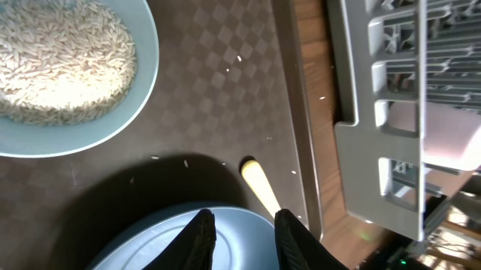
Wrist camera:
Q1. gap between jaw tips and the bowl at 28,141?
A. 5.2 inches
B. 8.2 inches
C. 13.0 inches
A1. A

